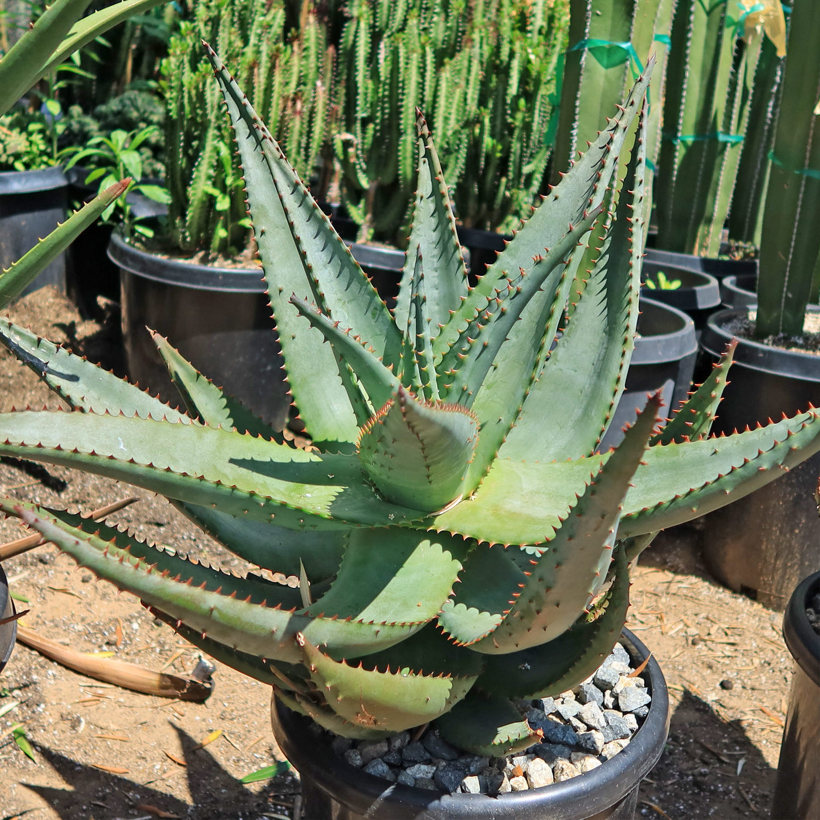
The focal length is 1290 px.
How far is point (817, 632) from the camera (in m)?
1.253
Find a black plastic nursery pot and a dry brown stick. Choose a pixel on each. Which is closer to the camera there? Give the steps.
Black plastic nursery pot: pixel (200, 326), depth ≈ 193.5 cm
Dry brown stick: pixel (117, 670), depth ≈ 148.0 cm
Comparison: 148.0 < 193.5
Closer: dry brown stick
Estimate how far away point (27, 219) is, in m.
2.182
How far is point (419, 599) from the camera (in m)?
1.030
